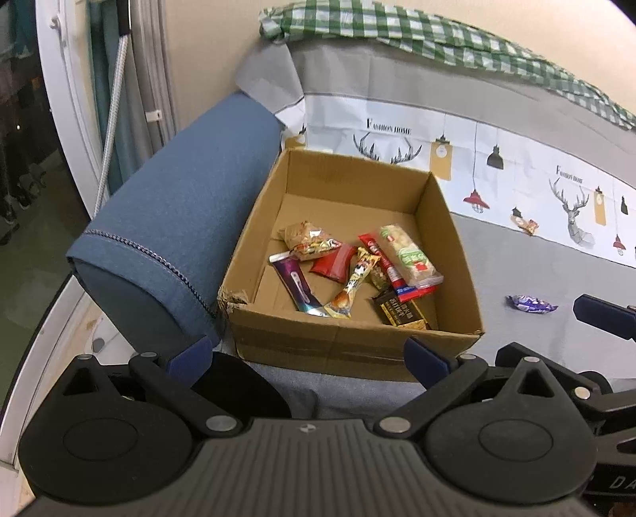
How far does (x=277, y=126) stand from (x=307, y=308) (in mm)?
442

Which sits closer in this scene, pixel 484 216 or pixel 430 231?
pixel 430 231

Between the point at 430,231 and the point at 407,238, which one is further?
the point at 430,231

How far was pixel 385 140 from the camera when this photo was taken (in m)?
0.698

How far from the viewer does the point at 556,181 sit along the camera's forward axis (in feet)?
2.010

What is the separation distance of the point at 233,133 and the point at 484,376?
537 millimetres

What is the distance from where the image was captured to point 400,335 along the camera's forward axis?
26.9 centimetres

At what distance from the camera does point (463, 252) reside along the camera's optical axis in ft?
1.129

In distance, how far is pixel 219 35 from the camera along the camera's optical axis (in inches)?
28.07

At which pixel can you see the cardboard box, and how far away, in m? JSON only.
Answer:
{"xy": [353, 341], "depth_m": 0.288}

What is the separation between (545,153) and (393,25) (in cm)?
55.2

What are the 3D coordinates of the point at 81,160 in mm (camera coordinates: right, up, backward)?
(-810, 370, -767)

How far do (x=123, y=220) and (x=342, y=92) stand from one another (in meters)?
0.600

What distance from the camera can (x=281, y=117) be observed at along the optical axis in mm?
609

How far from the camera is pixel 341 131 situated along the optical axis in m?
0.695

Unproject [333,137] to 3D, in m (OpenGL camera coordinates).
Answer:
(0.060, 0.326, -0.705)

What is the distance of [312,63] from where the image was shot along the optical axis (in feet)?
2.007

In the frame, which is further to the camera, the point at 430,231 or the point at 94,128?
the point at 94,128
